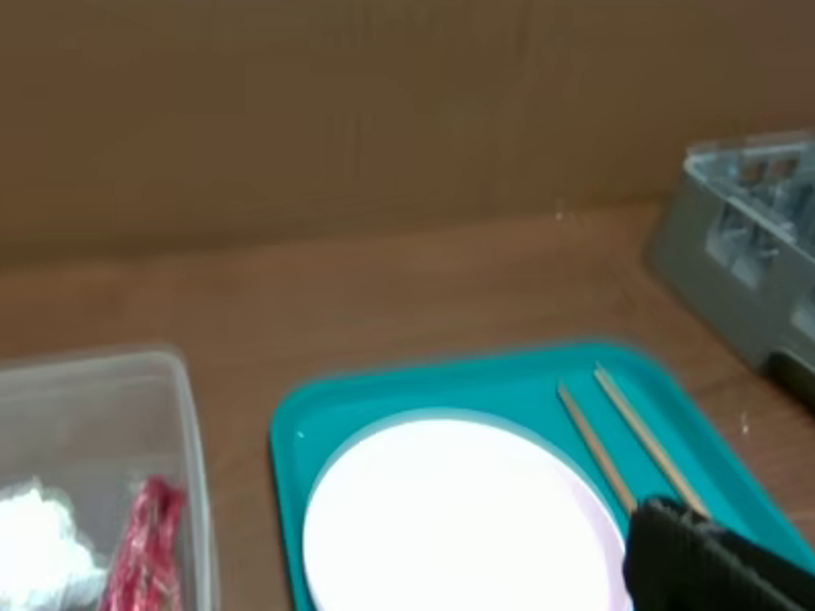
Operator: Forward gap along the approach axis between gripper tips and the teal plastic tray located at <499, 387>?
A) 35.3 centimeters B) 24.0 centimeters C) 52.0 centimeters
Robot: A)
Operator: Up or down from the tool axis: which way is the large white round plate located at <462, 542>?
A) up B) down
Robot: B)
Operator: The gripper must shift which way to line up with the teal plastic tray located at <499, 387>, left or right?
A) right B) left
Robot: A)
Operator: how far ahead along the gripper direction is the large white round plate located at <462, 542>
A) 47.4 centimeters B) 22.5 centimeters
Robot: B)
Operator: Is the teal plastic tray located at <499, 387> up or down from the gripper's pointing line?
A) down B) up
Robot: A)
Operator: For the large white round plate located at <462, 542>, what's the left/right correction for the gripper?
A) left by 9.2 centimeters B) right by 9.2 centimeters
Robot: B)
